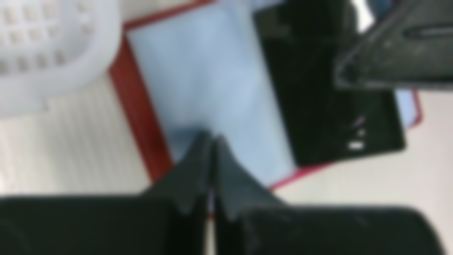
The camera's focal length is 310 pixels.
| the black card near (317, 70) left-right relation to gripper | Right |
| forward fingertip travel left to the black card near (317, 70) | 3.8 cm |
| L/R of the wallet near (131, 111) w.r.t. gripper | Left |
